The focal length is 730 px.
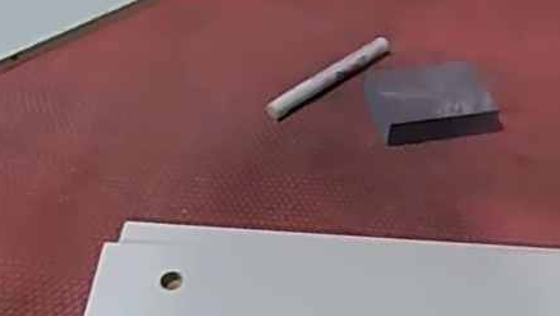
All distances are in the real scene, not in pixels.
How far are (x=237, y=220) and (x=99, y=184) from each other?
0.367ft

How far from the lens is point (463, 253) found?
0.517 m

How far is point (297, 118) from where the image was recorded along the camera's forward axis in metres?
0.636

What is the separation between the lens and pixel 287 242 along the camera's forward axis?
530mm

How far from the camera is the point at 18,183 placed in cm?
58.6

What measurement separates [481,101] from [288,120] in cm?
16.6

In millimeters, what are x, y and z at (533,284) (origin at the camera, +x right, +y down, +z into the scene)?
(173, 86, 494)

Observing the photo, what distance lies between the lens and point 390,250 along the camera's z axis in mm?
522

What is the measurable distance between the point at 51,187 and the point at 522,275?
0.356 metres

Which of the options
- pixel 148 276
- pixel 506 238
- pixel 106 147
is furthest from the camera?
pixel 106 147

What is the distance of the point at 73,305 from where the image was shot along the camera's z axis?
516 mm

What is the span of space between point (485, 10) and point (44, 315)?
49.2cm

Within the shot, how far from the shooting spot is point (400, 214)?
568 millimetres

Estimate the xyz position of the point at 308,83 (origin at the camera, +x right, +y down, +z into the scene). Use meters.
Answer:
(0.026, -0.066, 0.653)

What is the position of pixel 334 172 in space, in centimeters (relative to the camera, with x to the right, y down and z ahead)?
(4.5, 1.1, 60.1)

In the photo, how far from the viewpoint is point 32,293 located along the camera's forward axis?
0.520 metres

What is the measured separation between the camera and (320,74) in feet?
2.151

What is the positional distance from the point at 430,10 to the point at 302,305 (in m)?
0.369

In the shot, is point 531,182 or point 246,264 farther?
point 531,182

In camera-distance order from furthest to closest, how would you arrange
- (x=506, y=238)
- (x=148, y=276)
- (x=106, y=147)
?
(x=106, y=147) → (x=506, y=238) → (x=148, y=276)

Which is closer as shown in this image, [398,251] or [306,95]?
[398,251]

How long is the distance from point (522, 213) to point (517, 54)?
0.194 m

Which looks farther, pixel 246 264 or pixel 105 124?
pixel 105 124
